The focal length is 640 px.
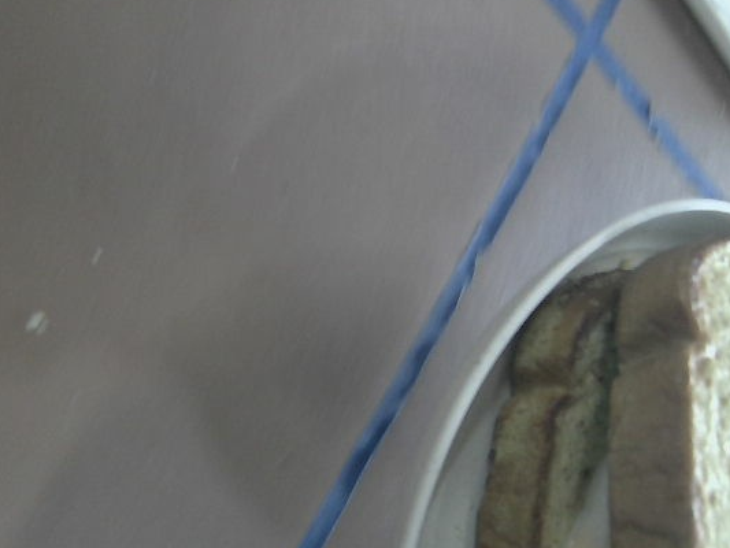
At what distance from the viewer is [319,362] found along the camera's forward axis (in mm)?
223

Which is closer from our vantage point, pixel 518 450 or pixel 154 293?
pixel 518 450

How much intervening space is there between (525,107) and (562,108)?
2.0 centimetres

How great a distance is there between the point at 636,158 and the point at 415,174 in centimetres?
11.9

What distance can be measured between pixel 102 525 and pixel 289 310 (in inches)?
3.46

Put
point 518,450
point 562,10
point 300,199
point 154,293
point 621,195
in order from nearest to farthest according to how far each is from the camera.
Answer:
point 518,450, point 154,293, point 300,199, point 562,10, point 621,195

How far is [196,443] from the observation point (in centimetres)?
20.3

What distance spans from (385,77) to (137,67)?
84 mm

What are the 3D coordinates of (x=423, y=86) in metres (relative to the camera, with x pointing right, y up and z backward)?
(0.021, 0.068, -0.232)

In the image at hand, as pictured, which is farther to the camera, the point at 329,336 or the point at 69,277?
the point at 329,336

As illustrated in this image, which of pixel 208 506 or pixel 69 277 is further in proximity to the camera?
pixel 208 506

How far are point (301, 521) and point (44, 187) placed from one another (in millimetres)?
140

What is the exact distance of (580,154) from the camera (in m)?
0.27

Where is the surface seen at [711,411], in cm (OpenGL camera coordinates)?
(8.0, -3.2, -15.0)

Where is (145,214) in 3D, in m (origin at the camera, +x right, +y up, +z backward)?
(-0.066, 0.018, -0.189)

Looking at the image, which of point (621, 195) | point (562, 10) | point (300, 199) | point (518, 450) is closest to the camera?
point (518, 450)

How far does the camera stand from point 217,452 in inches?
8.14

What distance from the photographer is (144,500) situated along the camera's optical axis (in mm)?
197

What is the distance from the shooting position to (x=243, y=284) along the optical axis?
0.675 ft

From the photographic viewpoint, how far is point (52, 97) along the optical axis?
173 mm

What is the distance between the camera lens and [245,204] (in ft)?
0.67

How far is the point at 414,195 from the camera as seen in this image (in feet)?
0.77

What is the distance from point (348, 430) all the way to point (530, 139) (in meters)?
0.14
